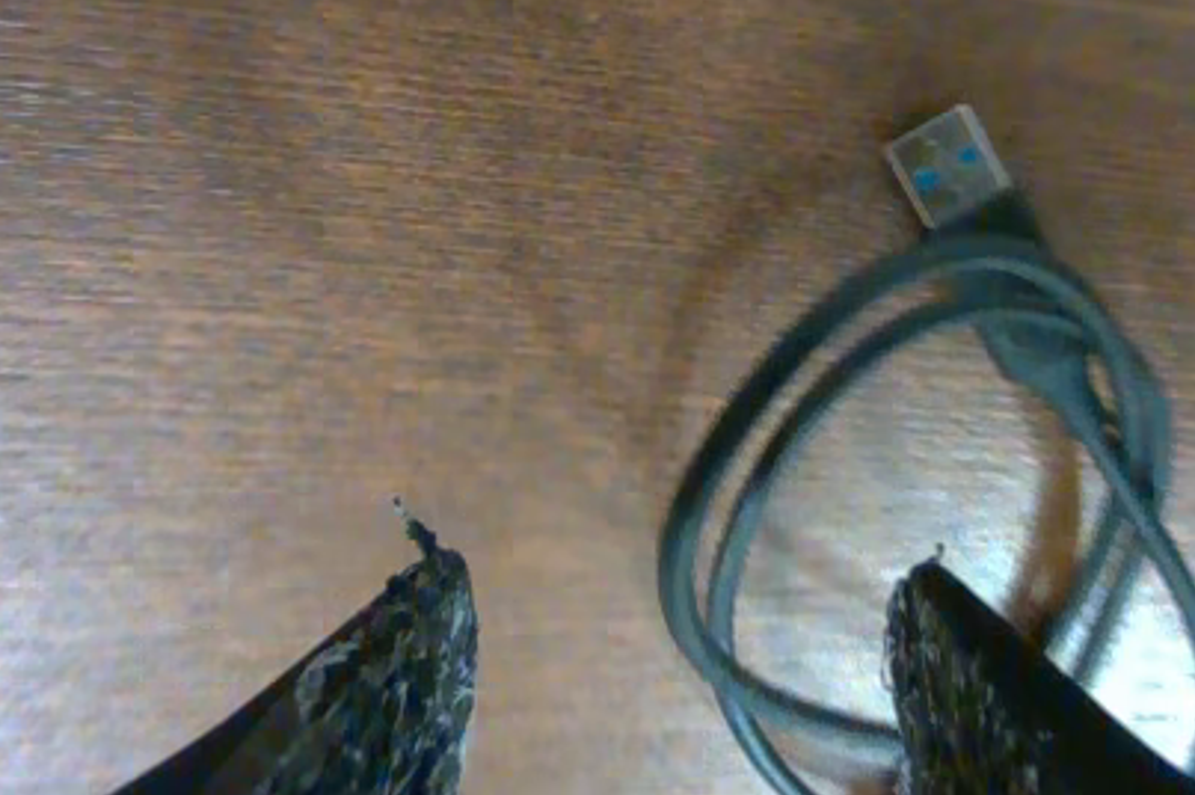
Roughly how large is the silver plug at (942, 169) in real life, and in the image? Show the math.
Actual size ~ 1.4 cm
Endpoints: (902, 192), (990, 143)
Apparent size = sqrt((990 - 902)**2 + (192 - 143)**2) = 101 px
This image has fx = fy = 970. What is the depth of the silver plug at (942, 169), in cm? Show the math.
Depth = focal length * actual size / apparent size = 970 * 1.4 / 101 = 13.4 cm
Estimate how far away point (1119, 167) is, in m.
0.142
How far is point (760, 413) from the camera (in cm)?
14.1
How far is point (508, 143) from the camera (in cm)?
12.7
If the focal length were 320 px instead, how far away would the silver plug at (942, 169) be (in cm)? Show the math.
Depth = focal length * actual size / apparent size = 320 * 1.4 / 101 = 4.4 cm
